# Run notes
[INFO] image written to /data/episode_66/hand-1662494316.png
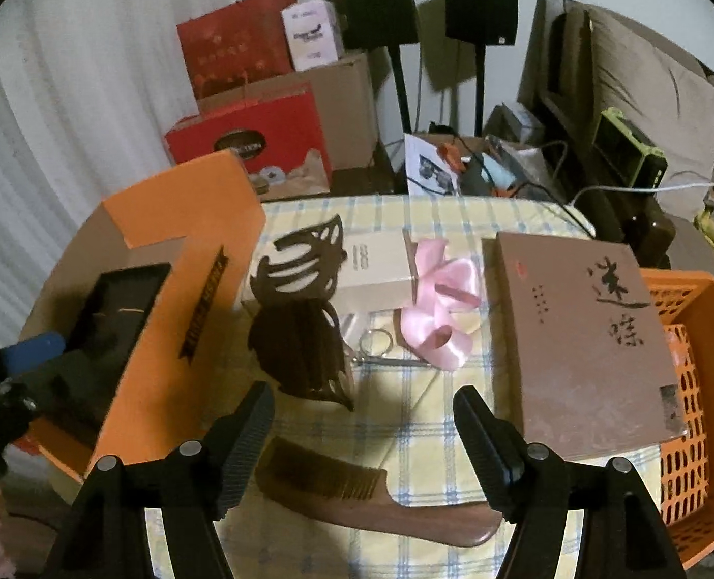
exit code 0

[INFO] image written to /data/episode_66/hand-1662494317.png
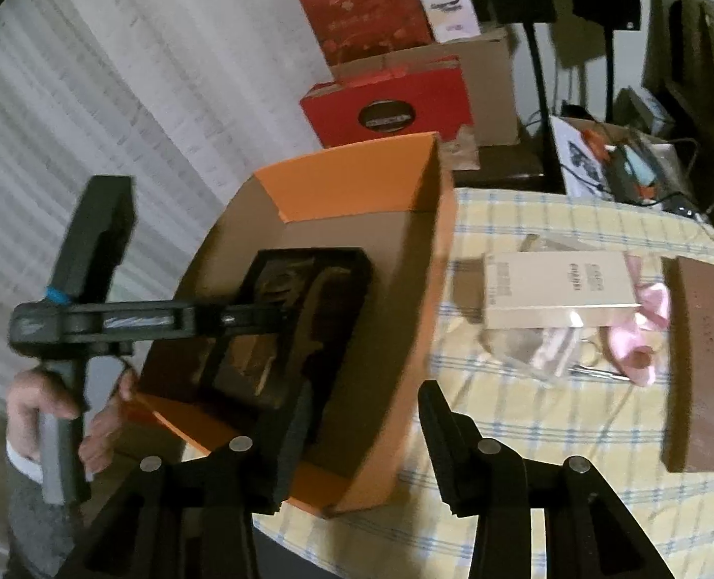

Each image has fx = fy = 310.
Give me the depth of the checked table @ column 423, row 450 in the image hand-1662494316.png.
172 mm
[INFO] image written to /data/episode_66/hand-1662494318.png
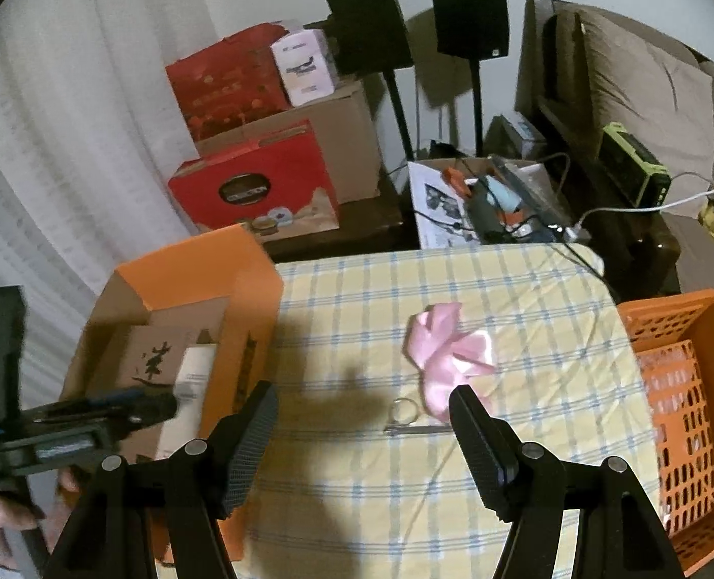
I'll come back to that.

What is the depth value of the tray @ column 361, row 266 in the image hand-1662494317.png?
291 mm
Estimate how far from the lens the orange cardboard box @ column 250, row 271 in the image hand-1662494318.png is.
266 mm
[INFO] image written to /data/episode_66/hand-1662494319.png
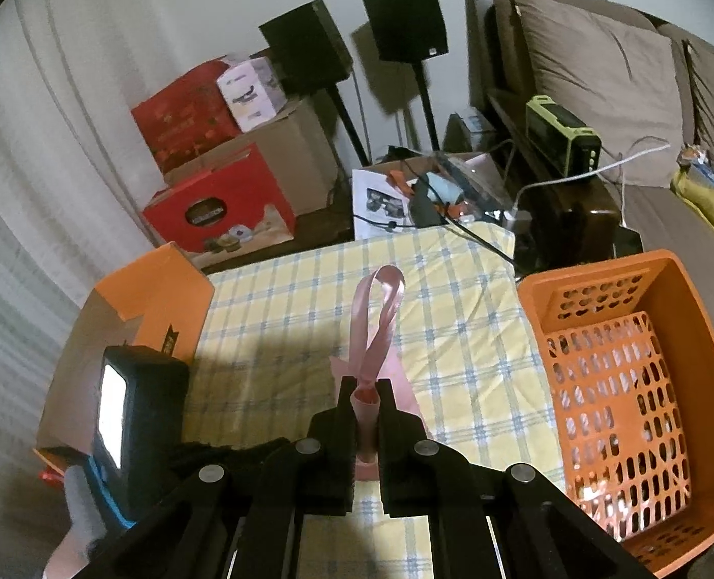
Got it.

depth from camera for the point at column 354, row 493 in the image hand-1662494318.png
200 mm
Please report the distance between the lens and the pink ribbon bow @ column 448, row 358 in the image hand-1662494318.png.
234 mm
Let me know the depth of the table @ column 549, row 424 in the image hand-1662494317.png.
176 mm
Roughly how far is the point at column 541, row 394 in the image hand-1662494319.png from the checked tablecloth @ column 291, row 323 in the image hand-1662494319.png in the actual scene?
244 mm
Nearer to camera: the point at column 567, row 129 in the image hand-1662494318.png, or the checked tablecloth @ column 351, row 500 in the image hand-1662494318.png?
the checked tablecloth @ column 351, row 500 in the image hand-1662494318.png
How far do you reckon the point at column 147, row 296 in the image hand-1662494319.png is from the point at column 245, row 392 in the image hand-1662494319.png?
258 mm
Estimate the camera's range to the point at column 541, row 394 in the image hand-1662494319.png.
196 mm
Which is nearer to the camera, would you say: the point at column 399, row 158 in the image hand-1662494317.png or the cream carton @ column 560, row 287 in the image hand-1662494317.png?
the cream carton @ column 560, row 287 in the image hand-1662494317.png
